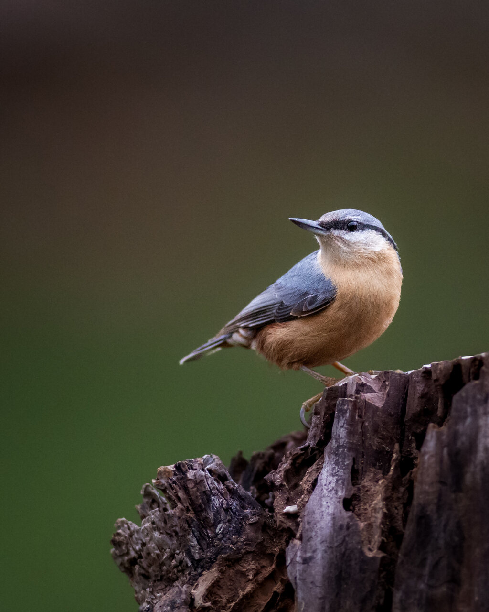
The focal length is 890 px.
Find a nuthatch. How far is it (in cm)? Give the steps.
Position in the image: (323, 299)
Opposite edges: (181, 363), (392, 242)
Size in pixels = √((392 - 181)² + (363 - 242)²) = 243 px
Actual size ≈ 10.8 cm
Depth = focal length · actual size / size in pixels = 890 · 10.8 / 243 = 39.6 cm
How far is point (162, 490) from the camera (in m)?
0.327
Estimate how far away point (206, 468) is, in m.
0.326
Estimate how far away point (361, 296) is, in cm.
38.4
